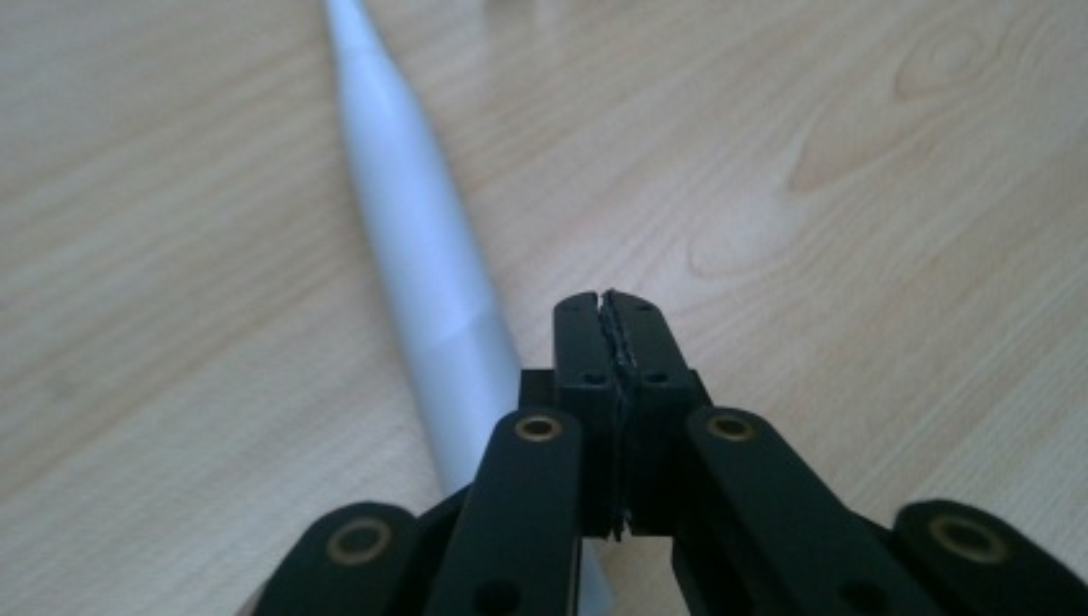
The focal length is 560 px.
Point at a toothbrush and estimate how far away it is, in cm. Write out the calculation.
Location: (419, 242)
Opposite edges: (373, 251), (467, 223)
Apparent size = √((467 - 373)² + (251 - 223)²) = 98 px
Actual size ≈ 2.4 cm
Depth = focal length · actual size / apparent size = 560 · 2.4 / 98 = 13.7 cm
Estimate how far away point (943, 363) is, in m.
0.14
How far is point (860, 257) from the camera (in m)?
0.16
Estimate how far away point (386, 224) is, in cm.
13.2
